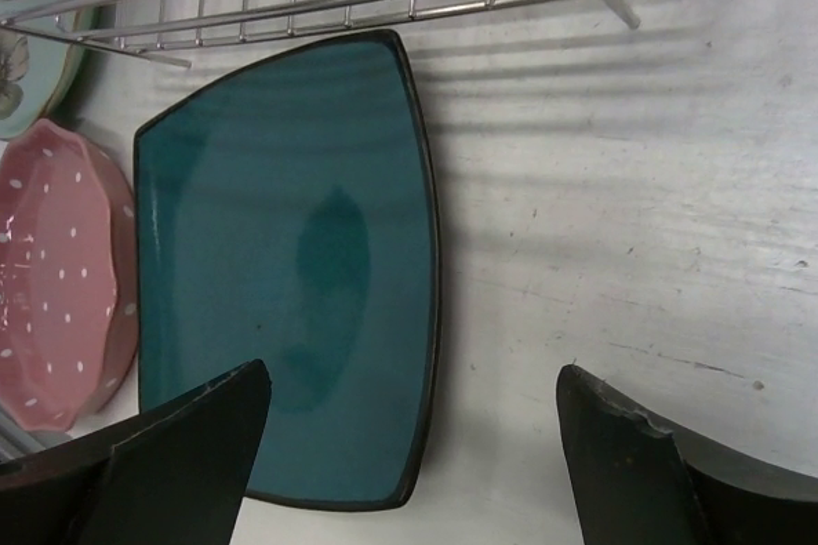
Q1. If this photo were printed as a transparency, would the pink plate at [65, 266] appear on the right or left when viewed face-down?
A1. Right.

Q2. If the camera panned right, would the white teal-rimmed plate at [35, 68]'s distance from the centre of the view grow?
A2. Yes.

